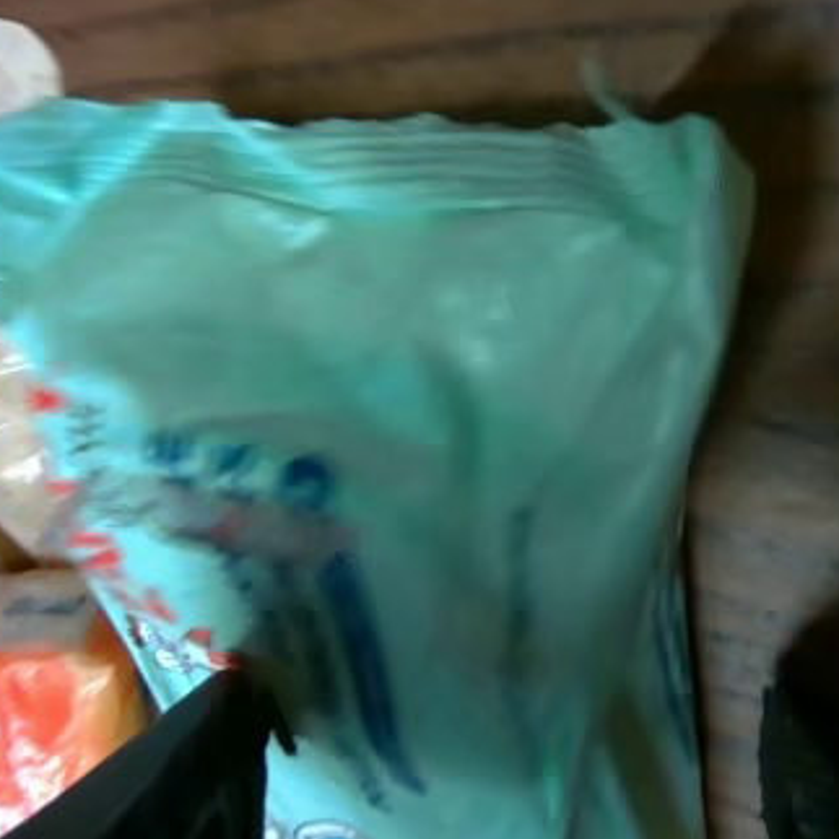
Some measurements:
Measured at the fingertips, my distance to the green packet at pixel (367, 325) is 1.9 inches.
